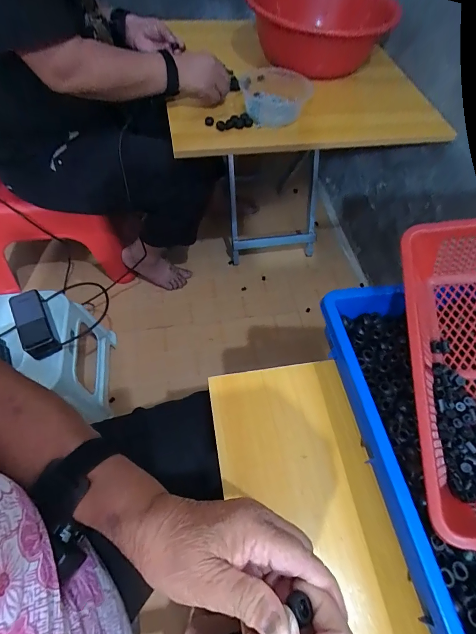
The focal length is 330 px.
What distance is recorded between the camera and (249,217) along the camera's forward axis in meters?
1.300

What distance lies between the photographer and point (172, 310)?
102.8 cm

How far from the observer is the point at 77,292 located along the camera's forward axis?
0.884 m

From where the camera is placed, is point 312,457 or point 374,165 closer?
point 312,457

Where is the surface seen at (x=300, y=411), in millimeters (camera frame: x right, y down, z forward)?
(71, 107, 372)

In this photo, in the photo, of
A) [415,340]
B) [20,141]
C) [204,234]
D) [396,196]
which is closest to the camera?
[415,340]

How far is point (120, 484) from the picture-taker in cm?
24.3

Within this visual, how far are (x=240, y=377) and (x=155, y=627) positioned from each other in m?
0.615

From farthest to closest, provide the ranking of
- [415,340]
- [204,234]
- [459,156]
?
1. [204,234]
2. [459,156]
3. [415,340]

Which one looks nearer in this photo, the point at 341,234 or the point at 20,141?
the point at 20,141

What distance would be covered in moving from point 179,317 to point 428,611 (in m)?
0.861

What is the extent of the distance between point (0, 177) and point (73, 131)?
210 millimetres

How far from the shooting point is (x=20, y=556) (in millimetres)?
190

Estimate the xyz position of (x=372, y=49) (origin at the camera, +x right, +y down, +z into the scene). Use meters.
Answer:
(0.346, -0.688, 0.847)

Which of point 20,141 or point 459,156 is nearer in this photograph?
point 20,141

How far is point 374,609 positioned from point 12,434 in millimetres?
342

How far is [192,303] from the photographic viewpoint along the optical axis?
105.0 centimetres

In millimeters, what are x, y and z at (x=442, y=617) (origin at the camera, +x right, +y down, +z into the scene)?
(158, 232, 254)

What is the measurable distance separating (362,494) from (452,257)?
281mm

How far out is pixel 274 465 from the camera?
1.136 ft

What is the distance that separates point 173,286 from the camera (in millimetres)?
1066

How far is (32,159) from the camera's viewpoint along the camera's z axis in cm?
64.3

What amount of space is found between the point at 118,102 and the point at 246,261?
0.617 meters
